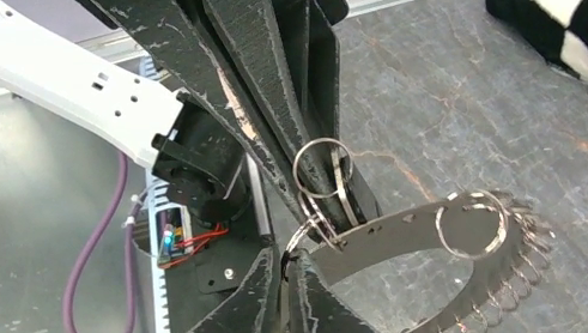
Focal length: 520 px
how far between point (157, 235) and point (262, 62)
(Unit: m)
My estimate is 0.438 meters.
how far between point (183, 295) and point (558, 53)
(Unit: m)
My estimate is 0.463 meters.
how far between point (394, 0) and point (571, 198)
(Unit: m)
My estimate is 0.335 meters.
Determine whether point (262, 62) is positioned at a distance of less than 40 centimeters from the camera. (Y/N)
Y
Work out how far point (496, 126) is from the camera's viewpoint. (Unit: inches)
Looks like 22.0 inches.
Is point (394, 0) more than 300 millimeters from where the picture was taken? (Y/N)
Y
